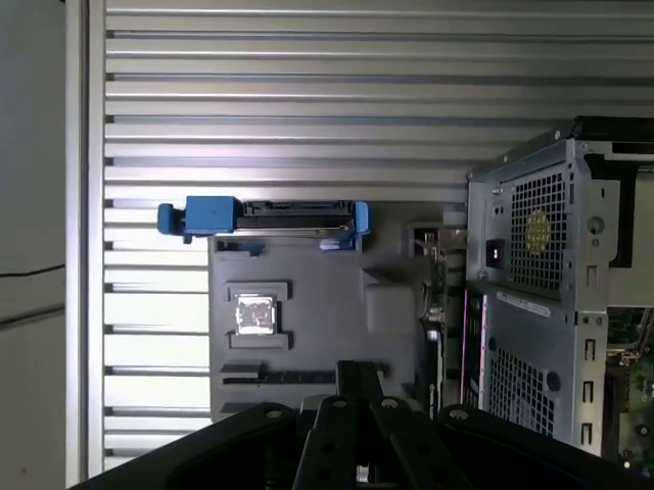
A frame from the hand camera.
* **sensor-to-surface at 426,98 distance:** 37.6cm.
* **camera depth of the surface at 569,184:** 21.4cm.
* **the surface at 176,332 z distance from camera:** 37.9cm.
